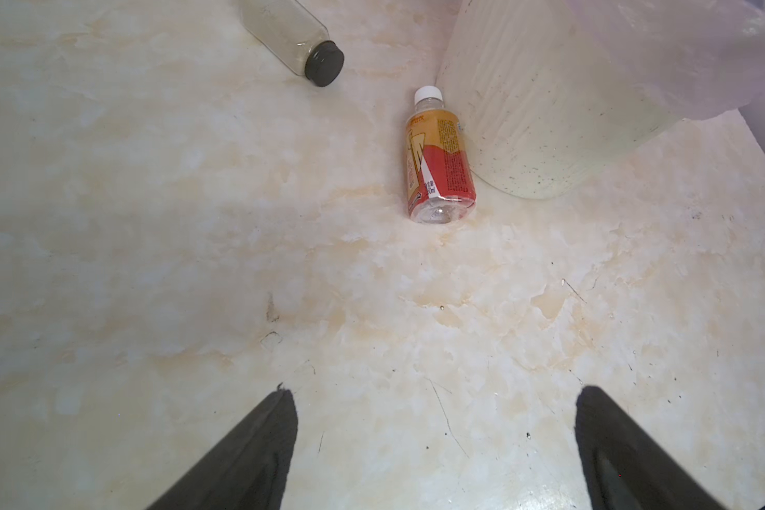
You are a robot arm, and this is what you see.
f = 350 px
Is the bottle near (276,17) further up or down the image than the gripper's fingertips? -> up
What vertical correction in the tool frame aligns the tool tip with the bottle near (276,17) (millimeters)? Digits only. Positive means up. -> +96
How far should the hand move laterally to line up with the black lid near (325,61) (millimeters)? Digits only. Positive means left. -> +104
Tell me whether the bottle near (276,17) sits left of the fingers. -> yes
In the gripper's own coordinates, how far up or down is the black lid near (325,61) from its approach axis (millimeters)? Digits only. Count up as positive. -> +60
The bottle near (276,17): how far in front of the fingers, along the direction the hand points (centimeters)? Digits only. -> 31.9
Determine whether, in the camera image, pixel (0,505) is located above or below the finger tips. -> below
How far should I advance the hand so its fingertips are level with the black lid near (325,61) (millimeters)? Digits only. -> 306
